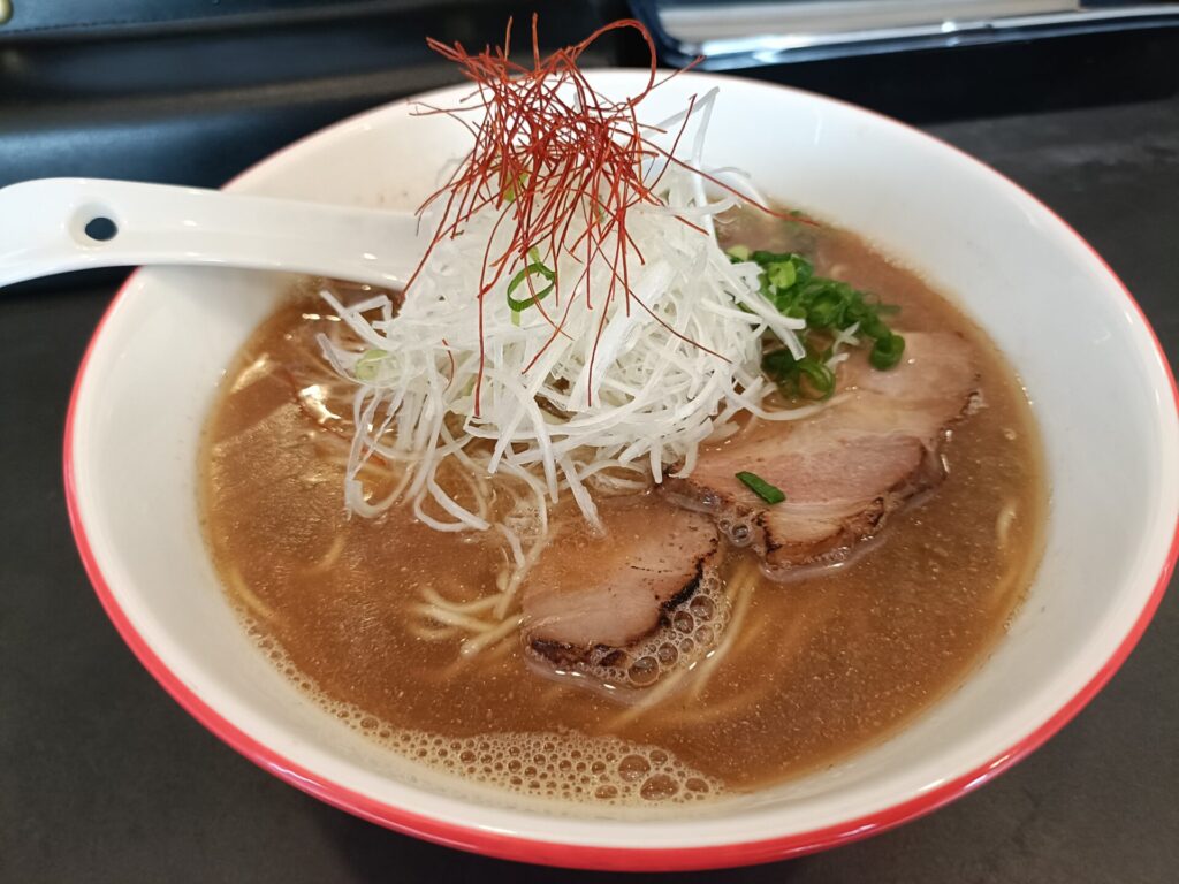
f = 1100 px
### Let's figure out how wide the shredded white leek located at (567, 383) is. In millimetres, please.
A grasp on the shredded white leek located at (567, 383) requires a jaw opening of about 84 mm.

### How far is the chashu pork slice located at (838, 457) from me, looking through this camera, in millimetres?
Along the camera's viewing axis, the chashu pork slice located at (838, 457) is 216 mm out.

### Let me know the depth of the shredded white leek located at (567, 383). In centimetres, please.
The z-distance from the camera to the shredded white leek located at (567, 383) is 21.7 cm.

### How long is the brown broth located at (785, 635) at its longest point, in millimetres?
Tip to tip, the brown broth located at (785, 635) measures about 148 mm.

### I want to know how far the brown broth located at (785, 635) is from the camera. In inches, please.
Seen from the camera, the brown broth located at (785, 635) lies at a depth of 7.7 in.

